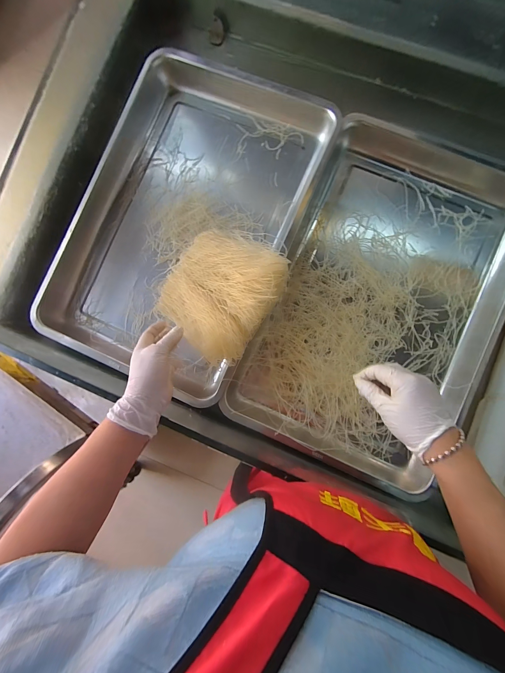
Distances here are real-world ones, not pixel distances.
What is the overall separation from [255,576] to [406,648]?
0.327 ft

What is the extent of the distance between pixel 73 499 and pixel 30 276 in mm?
427

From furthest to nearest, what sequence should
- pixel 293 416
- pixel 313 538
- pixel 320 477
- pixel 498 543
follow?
pixel 293 416 > pixel 320 477 > pixel 498 543 > pixel 313 538

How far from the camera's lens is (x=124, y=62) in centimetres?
51.0

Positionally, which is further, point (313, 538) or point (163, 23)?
point (163, 23)

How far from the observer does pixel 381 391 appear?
13.14 inches

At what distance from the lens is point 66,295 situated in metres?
0.535

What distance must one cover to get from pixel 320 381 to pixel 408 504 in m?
0.241

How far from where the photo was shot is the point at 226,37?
0.565 metres

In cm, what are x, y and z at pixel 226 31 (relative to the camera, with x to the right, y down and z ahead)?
(-5.4, -62.8, 56.0)

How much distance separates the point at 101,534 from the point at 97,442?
105.8 cm

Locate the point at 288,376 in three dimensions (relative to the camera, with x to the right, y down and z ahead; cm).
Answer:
(6.8, 7.5, 51.3)

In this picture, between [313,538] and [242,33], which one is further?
[242,33]

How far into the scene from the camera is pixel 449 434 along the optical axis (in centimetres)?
28.1

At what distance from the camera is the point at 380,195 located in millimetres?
522

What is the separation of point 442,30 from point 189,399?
723mm

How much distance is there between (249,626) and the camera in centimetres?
16.1

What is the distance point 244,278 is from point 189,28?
0.577 metres

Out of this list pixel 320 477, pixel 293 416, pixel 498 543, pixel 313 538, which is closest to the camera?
pixel 313 538

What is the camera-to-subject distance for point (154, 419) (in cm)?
34.1

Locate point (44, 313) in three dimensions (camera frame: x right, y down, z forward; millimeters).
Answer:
(-391, -44, 512)

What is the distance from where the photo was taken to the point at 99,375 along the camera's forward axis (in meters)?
0.464

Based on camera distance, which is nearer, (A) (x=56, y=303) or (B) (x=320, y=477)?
(B) (x=320, y=477)
